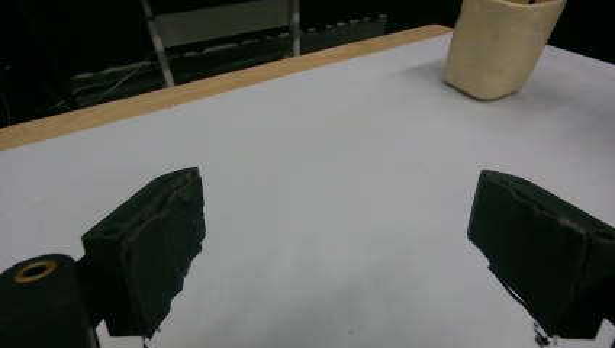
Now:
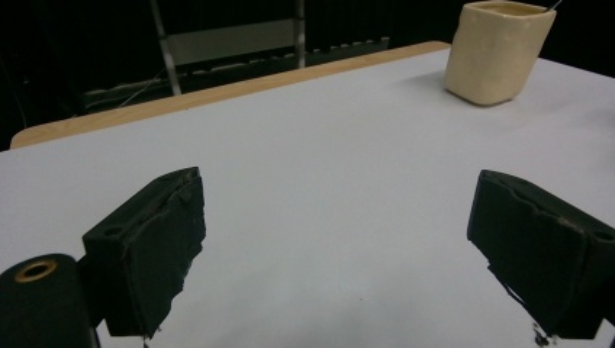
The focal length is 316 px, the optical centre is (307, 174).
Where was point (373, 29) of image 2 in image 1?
[370, 7]
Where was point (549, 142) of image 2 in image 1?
[553, 142]
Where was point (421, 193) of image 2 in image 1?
[419, 202]
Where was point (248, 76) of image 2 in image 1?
[241, 57]
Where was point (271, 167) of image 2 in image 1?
[261, 174]
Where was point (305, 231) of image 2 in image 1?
[296, 248]
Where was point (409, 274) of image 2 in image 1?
[407, 298]
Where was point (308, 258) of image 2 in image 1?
[299, 281]
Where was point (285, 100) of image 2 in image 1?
[276, 96]
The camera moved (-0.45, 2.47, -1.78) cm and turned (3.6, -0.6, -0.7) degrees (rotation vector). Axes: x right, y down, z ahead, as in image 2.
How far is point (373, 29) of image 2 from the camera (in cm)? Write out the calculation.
Match in image 1: (370, 7)
Lens distortion: small
Without the rotation = (370, 7) rotated by (-3.6, 0.6, 0.7) degrees = (373, 32)
Shift in y = 32 − 29 = 3 px, too small to triangulate
Estimated depth ≈ 263.7 cm
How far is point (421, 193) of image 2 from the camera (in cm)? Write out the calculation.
Match in image 1: (419, 202)
Lens distortion: small
Without the rotation = (419, 202) rotated by (-3.6, 0.6, 0.7) degrees = (423, 224)
Shift in y = 224 − 193 = 31 px
Pixels from centre = 224 − 174 = 50 px
Depth = (focal length × move down − pixels from centre × move ahead) / shift = (316 × 2.47 − 50 × (-1.78)) / 31 = (780.52 − (-89)) / 31 = 869.52 / 31 = 28.0 cm
